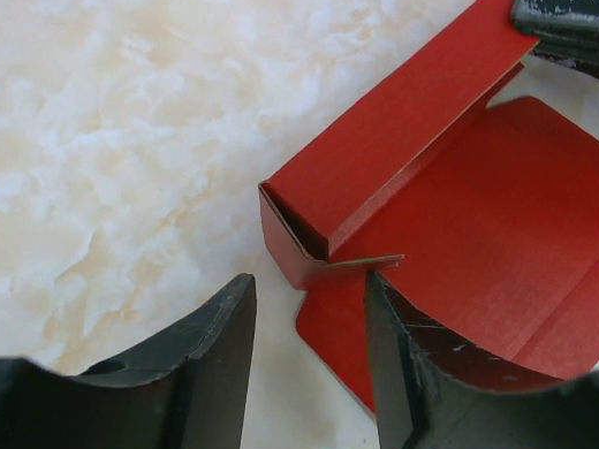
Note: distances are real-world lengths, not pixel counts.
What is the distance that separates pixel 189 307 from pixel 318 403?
66 millimetres

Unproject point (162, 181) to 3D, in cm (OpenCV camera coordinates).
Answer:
(-6.2, -2.0, 20.5)

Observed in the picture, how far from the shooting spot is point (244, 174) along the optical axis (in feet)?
0.676

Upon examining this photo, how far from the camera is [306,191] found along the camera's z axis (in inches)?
4.79

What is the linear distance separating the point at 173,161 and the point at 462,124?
13.5cm

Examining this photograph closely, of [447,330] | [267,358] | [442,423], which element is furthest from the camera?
[267,358]

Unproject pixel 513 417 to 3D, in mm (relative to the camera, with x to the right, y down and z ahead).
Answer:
(21, 19, 44)

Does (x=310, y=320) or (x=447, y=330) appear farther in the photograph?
(x=310, y=320)

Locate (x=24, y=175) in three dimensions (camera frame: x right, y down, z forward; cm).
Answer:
(-12.6, -2.2, 20.6)

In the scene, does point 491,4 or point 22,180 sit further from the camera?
point 22,180

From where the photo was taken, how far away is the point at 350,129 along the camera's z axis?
0.127 metres

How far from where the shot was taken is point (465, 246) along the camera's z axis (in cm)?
19.4

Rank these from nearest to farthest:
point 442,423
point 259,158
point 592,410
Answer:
point 592,410 → point 442,423 → point 259,158

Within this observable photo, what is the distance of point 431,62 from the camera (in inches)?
5.18

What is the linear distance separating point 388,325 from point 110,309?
0.446 feet

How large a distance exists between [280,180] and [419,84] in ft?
0.162

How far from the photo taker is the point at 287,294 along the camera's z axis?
192 mm

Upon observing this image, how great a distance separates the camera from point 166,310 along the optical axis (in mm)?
190

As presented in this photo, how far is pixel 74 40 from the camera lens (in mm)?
224

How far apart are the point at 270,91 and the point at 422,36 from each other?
0.083 m

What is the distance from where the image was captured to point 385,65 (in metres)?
0.221

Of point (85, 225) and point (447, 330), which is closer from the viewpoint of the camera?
point (447, 330)

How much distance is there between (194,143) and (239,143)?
0.021 m
